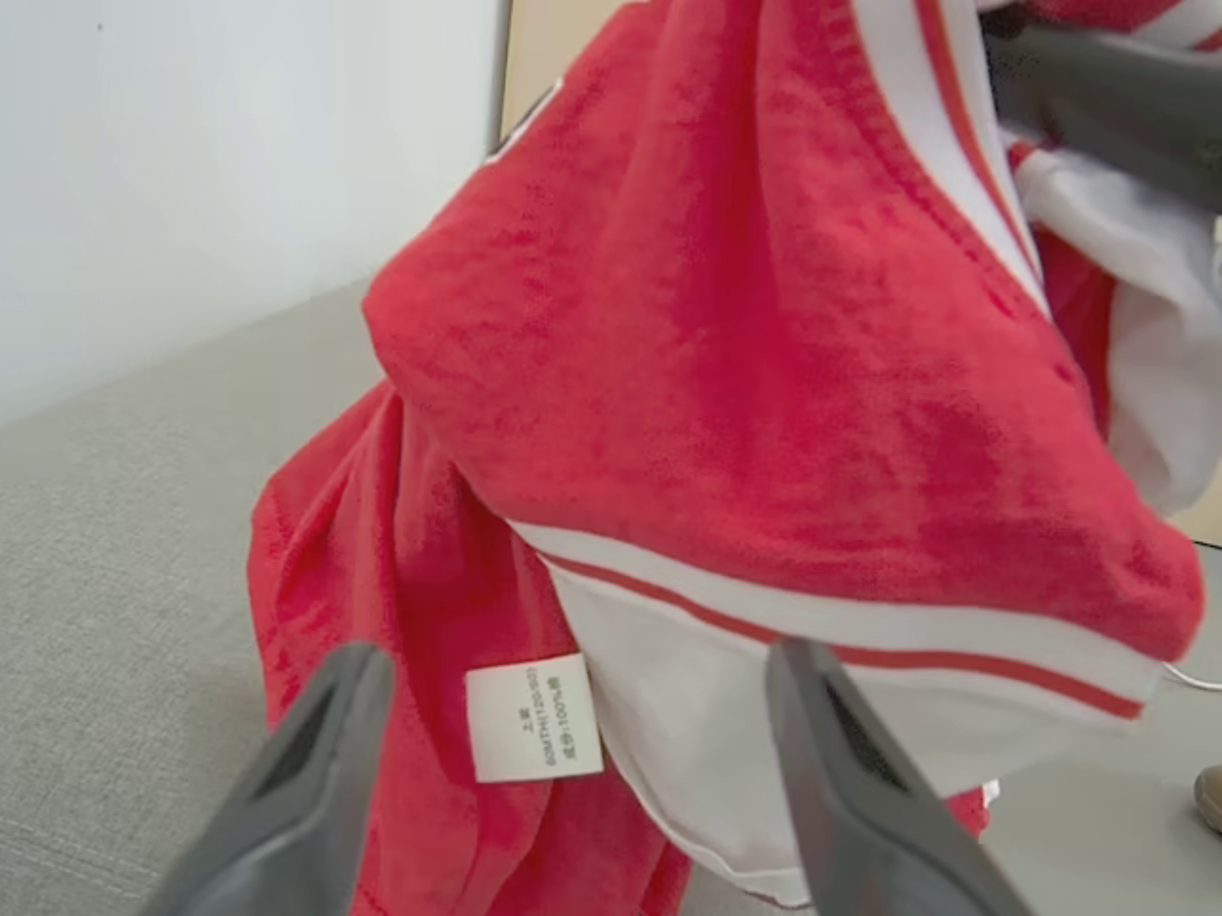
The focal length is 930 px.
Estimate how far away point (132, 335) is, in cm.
84.9
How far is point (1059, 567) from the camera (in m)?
0.140
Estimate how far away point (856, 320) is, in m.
0.143
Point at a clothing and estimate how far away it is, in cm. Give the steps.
Position in the image: (810, 390)
Edge pixels: (477, 172), (1093, 729)
Span in the image = √((1093 - 477)² + (729 - 172)²) = 830 px
Physical span ≈ 14.4 cm
Depth = focal length · physical span / span in the image = 930 · 14.4 / 830 = 16.1 cm
